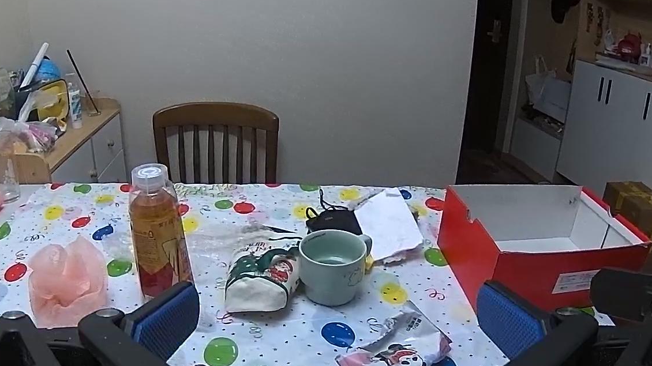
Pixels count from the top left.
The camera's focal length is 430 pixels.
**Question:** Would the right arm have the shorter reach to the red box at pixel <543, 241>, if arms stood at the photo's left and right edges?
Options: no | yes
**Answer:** yes

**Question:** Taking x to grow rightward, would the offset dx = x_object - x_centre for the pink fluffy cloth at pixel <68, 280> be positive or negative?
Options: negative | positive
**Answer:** negative

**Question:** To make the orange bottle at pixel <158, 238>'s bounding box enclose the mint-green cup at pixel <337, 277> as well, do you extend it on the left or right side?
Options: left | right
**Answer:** right

